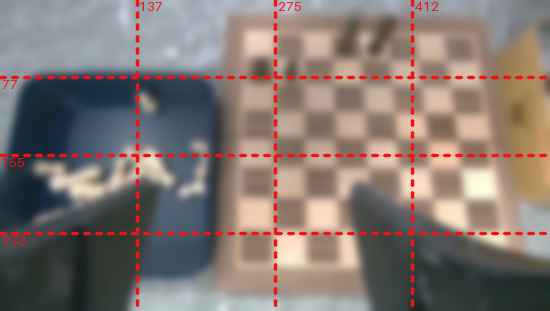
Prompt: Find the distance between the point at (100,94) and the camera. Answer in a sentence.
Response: The camera is 35.8 cm from the point at (100,94).

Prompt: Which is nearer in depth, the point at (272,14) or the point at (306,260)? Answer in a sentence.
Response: The nearer one is the point at (306,260).

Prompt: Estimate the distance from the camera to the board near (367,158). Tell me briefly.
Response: About 34.0 cm.

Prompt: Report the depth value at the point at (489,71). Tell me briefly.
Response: 36.6 cm, roughly.

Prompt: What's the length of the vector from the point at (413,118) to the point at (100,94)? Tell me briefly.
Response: ~32.7 cm

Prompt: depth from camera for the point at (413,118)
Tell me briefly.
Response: Depth: 35.1 cm.

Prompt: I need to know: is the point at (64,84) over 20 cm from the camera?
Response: yep

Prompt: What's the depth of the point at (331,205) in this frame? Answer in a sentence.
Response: The point at (331,205) sits about 32.9 cm away.

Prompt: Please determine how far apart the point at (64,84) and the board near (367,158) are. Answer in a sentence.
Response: I get 31.2 cm.

